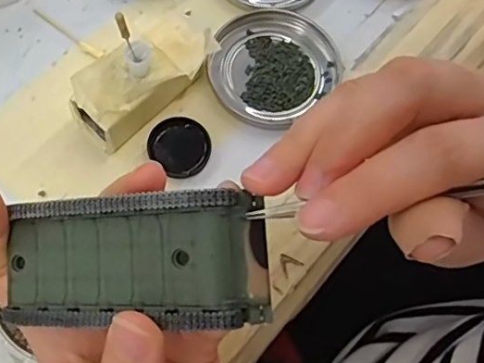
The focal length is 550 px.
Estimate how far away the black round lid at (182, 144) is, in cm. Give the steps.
Opposite edges: (146, 147), (211, 147)
Real span: about 3.8 cm
Apparent span = 211 - 146 = 65 px
Depth = focal length * real span / apparent span = 550 * 3.8 / 65 = 32.2 cm
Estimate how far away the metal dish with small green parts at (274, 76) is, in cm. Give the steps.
Opposite edges: (206, 69), (343, 69)
Real span: about 8.4 cm
Apparent span = 343 - 206 = 137 px
Depth = focal length * real span / apparent span = 550 * 8.4 / 137 = 33.7 cm
